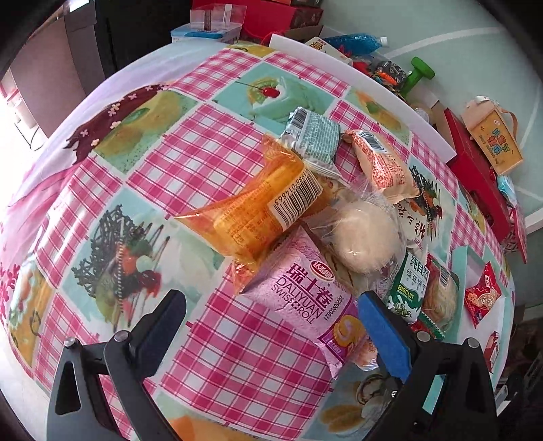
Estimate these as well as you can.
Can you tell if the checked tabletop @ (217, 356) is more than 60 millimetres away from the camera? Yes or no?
yes

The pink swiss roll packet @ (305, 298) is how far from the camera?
Its depth is about 11.9 centimetres.

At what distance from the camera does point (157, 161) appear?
About 16.3 centimetres from the camera.

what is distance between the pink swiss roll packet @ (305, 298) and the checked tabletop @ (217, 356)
Roughly 7.8 centimetres.

